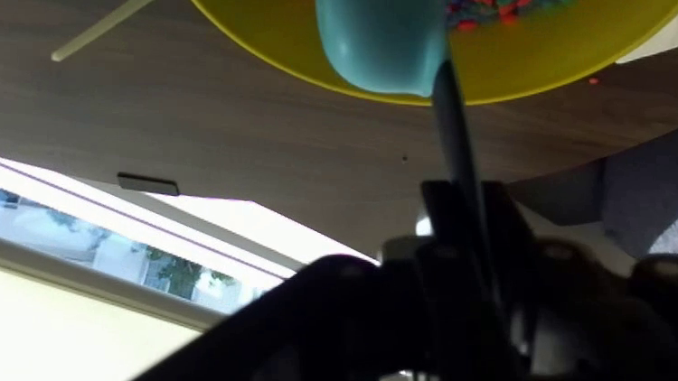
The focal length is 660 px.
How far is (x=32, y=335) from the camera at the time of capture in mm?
901

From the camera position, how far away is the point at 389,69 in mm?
185

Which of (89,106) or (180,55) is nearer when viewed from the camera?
(180,55)

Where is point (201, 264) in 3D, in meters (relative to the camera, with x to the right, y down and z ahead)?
(-0.253, 0.136, 1.226)

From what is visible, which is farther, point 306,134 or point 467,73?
point 306,134

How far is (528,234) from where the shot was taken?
13.9 cm

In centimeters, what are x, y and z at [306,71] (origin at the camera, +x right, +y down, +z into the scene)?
(-1.3, -4.7, 25.7)

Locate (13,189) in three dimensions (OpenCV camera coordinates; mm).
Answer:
(-494, -3, 1009)

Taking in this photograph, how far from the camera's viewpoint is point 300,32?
0.255 meters

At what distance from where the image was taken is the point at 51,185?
100.2 centimetres

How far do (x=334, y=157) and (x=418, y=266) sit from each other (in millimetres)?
357

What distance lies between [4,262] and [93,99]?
0.527 m

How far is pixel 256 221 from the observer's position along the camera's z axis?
113.4 centimetres

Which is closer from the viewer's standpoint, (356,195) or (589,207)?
(356,195)

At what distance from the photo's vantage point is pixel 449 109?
0.568 ft

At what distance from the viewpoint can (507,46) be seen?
0.858 feet

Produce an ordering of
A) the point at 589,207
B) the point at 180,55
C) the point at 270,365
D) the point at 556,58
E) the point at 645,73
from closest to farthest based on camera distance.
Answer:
1. the point at 270,365
2. the point at 556,58
3. the point at 645,73
4. the point at 180,55
5. the point at 589,207

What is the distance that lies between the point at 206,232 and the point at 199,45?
0.795 meters

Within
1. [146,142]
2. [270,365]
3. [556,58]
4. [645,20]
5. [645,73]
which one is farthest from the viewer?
[146,142]

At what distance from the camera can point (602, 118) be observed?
388 millimetres

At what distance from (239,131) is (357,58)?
0.940 feet

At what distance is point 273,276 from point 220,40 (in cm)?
94.0

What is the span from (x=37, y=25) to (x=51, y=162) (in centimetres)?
20.8
